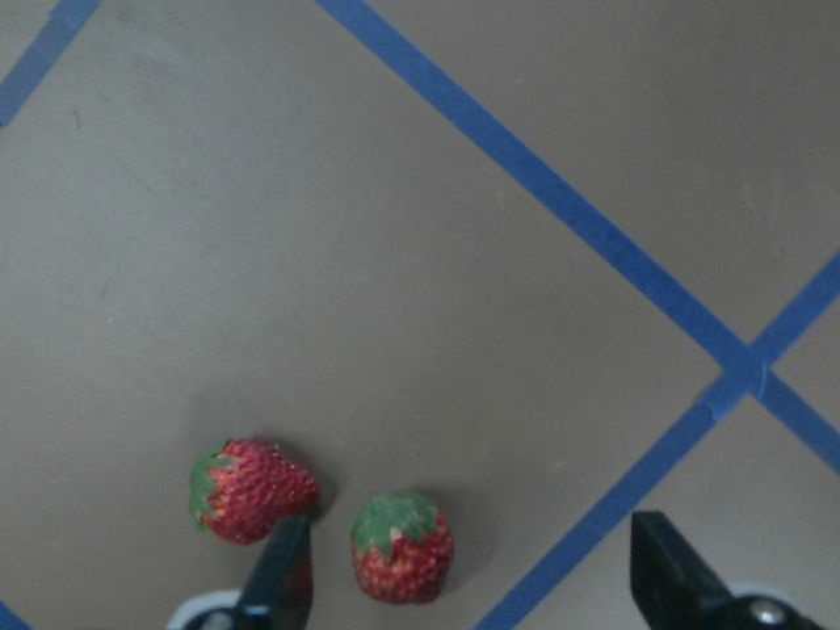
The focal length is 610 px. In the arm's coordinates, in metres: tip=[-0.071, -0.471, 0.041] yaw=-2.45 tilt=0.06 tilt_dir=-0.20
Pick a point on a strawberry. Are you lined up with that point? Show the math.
Strawberry: pixel (246, 486)
Going straight down, the gripper lands at: (464, 482)
Offset right in the picture ≈ -0.065 m
Offset up in the picture ≈ 0.007 m
Picture right, in the arm's axes = (cos(yaw), sin(yaw)) = (cos(-2.45), sin(-2.45)) = (-0.770, -0.638)
Picture up, in the arm's axes = (-sin(yaw), cos(yaw)) = (0.638, -0.770)
Move = offset right × picture right + offset up × picture up = -0.065 × (-0.770, -0.638) + 0.007 × (0.638, -0.770) = (0.055, 0.036) m
New position = tip + move = (-0.071, -0.471) + (0.055, 0.036) = (-0.016, -0.435) m
Distance to move = √(0.055² + 0.036²) = 0.066 m
Lined up (within 0.02 m)? 0.066 ≥ 0.02, so no
